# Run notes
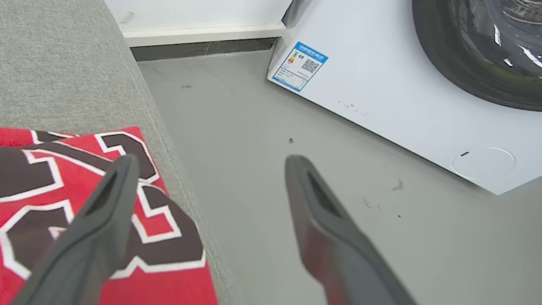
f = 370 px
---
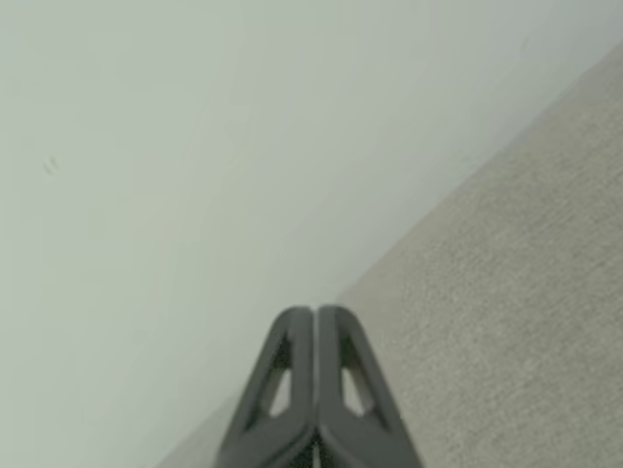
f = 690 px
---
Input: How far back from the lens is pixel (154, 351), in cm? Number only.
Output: 81.3
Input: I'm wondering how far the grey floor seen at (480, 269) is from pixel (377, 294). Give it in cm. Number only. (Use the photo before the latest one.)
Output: 88.0
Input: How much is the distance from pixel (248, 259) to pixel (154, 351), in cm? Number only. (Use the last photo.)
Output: 18.6
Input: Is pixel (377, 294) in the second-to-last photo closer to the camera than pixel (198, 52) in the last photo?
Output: yes
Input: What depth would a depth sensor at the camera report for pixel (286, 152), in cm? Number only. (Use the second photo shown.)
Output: 66.2
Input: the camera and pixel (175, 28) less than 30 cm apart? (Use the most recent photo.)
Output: no
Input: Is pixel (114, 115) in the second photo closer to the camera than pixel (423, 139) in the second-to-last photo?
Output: yes
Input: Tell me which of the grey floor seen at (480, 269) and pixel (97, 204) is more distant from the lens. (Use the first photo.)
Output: grey floor seen at (480, 269)
